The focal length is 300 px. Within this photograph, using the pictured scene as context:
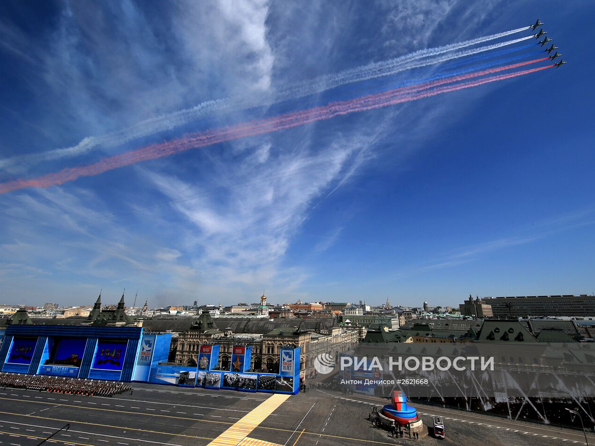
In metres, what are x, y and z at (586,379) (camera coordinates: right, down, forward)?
(60.99, 33.29, 61.24)

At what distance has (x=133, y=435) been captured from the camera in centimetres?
4515

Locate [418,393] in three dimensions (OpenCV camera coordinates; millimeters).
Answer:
(29066, 41023, 70439)

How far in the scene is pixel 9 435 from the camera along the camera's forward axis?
145 ft

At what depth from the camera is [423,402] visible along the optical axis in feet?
215

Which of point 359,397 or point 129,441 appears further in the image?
point 359,397

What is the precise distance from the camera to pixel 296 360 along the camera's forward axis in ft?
229

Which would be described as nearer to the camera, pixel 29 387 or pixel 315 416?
pixel 315 416

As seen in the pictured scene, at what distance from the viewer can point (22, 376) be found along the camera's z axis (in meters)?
78.1

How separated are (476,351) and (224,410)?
64.4m

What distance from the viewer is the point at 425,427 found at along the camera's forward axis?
4934cm

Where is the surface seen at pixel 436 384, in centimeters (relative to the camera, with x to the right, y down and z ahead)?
(3384, 3956, 7150)

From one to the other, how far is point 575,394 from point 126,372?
338 feet

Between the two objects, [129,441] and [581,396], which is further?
[581,396]

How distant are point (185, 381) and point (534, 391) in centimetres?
8007

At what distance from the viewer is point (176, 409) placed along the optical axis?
56.8 meters

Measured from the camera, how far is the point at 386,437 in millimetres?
45415

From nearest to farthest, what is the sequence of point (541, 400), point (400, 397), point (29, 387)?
point (400, 397) → point (541, 400) → point (29, 387)

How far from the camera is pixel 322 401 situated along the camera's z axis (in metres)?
63.8

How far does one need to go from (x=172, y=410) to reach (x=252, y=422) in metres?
17.1

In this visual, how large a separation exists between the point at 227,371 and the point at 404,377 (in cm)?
4443

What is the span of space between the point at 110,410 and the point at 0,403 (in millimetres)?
23613

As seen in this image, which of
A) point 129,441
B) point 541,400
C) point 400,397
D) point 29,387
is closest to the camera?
point 129,441
